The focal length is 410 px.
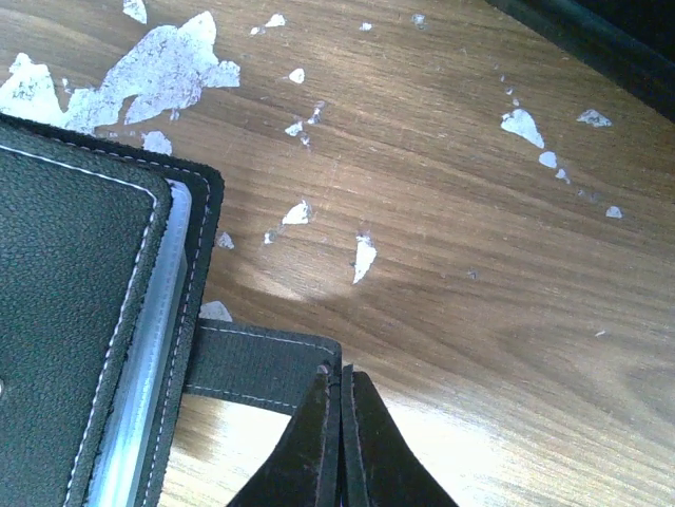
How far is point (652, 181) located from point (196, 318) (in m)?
0.13

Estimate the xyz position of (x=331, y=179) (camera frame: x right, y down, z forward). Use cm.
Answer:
(-0.2, -2.3, 12.6)

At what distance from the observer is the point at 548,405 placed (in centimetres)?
12.1

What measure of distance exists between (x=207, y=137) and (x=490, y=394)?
118 millimetres

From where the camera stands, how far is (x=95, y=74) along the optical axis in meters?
0.14

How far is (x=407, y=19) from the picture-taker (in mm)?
119

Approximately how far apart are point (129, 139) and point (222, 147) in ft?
0.11

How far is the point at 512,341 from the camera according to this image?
12.1cm

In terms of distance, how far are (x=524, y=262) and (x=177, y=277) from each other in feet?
0.31

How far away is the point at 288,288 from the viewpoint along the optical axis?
0.427 feet

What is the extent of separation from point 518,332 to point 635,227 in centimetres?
4.3

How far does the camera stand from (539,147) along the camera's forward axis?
117mm

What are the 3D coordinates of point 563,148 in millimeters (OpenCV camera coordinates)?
(63, -30, 116)

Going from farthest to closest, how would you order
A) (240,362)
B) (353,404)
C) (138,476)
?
(240,362) → (138,476) → (353,404)

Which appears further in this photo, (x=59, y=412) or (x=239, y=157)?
(x=239, y=157)

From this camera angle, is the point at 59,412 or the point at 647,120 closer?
the point at 59,412

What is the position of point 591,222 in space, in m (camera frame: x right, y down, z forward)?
(0.071, -0.009, 0.116)

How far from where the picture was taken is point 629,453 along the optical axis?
0.12 m

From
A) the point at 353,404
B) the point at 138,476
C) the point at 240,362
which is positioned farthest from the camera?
the point at 240,362

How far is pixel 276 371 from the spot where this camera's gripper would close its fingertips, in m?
0.03

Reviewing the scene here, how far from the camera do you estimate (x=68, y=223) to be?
88 mm

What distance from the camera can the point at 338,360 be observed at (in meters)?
0.12

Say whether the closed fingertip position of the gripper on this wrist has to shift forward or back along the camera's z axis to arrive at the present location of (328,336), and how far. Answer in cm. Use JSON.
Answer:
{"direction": "forward", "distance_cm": 3.4}

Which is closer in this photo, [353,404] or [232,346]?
[353,404]

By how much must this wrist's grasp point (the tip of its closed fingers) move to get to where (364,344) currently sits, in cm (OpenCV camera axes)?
(0.7, -0.5, 3.2)

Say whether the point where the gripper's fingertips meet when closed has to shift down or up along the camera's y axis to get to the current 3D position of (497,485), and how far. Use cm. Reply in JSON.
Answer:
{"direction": "down", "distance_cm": 3.7}
